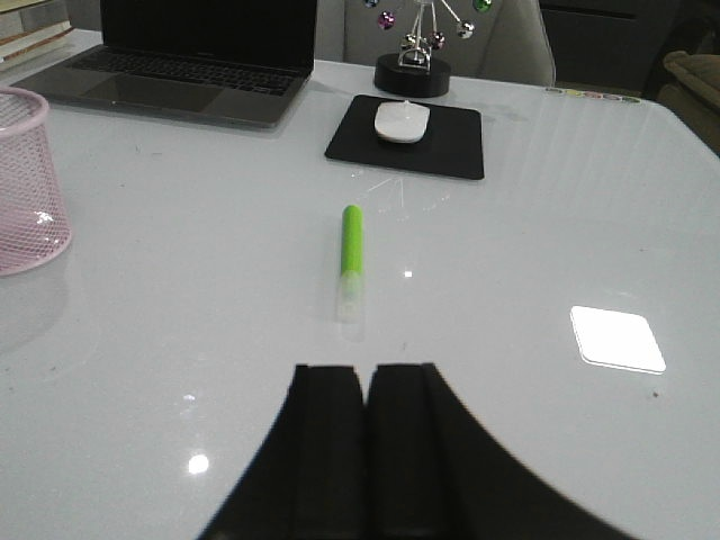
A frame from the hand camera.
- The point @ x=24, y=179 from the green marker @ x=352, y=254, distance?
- Around 216 mm.
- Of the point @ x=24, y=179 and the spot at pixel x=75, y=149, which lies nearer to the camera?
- That would be the point @ x=24, y=179.
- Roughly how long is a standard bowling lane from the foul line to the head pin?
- It is about 18.3 metres, or 60 feet, long.
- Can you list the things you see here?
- I can see a laptop, a white mouse on a black pad, a green pen-like stick, a pink mesh basket, a white rectangular card or patch, some books and a decoration with shiny balls on a black base.
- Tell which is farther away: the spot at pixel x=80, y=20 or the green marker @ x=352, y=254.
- The spot at pixel x=80, y=20 is the more distant one.
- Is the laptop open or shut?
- It's open.
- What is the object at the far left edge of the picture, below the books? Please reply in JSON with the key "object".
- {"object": "pink mesh basket"}
